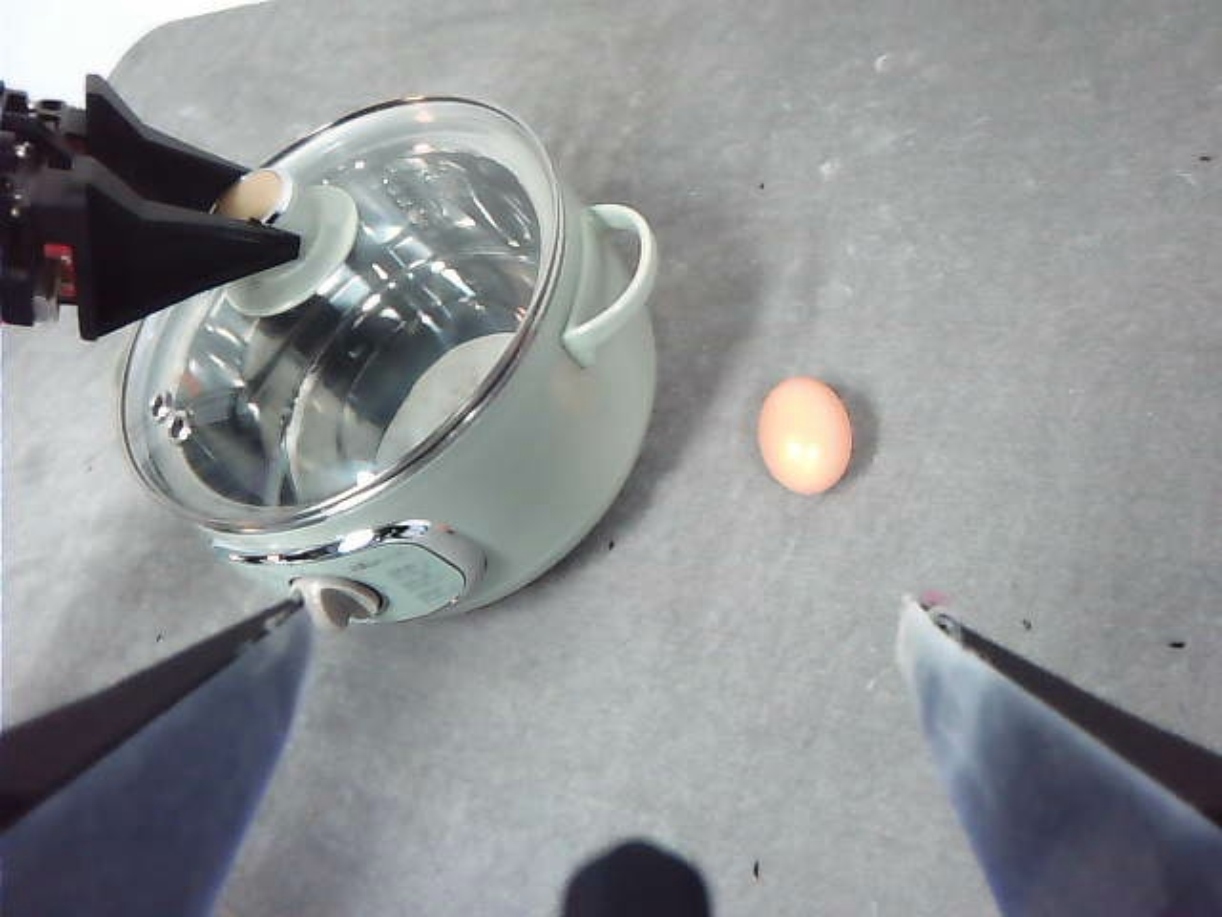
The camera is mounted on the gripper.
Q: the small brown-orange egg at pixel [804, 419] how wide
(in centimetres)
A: ~4.2 centimetres
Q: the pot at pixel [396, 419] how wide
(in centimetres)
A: ~17.8 centimetres
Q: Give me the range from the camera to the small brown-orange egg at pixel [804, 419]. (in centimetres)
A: ~39.3 centimetres
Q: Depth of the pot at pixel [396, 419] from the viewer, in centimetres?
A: ~51.0 centimetres
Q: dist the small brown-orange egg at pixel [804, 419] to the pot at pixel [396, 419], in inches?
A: ~9.7 inches
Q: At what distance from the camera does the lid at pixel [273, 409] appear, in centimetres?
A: ~47.0 centimetres
